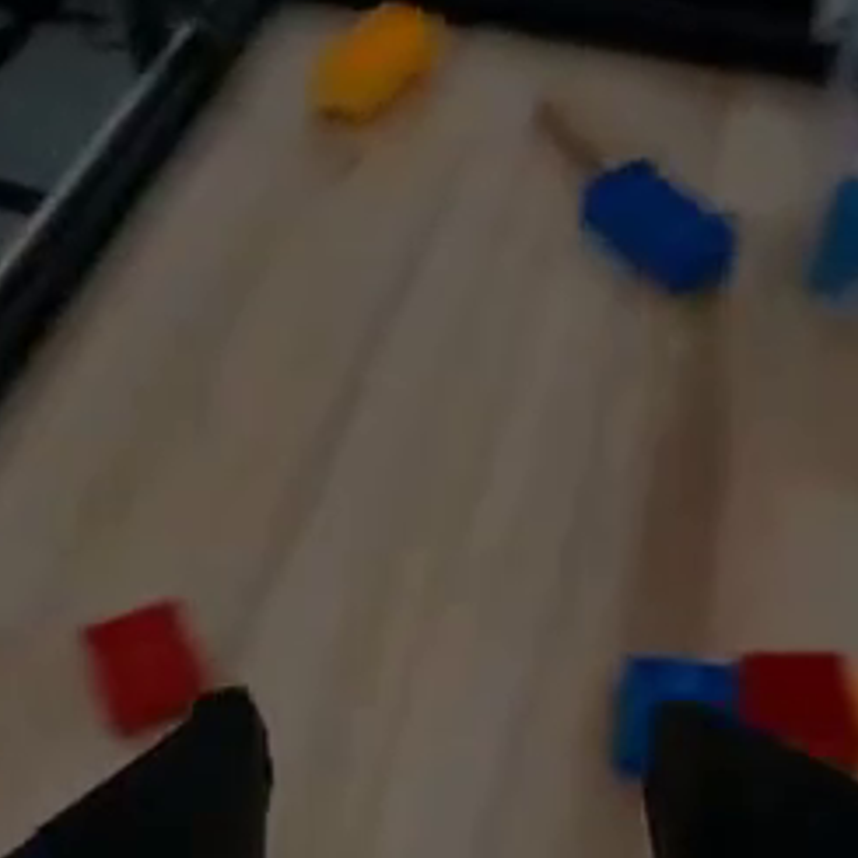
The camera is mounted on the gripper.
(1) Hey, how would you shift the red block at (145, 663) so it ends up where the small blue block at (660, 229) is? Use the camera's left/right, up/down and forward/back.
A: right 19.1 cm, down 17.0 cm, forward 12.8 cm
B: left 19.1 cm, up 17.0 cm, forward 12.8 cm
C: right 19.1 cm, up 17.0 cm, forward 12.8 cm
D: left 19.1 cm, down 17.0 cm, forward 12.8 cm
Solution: C
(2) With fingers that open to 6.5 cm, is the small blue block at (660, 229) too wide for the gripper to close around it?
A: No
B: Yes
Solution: A
